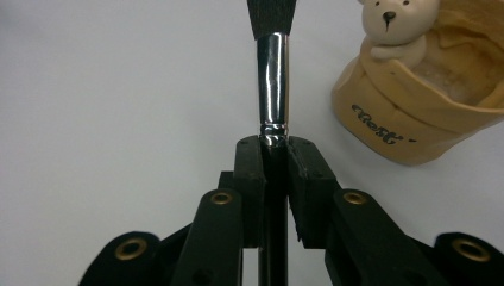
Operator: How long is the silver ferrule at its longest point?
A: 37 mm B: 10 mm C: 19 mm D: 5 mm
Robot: A: 37 mm
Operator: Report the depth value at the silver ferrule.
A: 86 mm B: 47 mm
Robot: A: 86 mm
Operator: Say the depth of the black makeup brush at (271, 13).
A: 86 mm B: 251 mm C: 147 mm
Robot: A: 86 mm
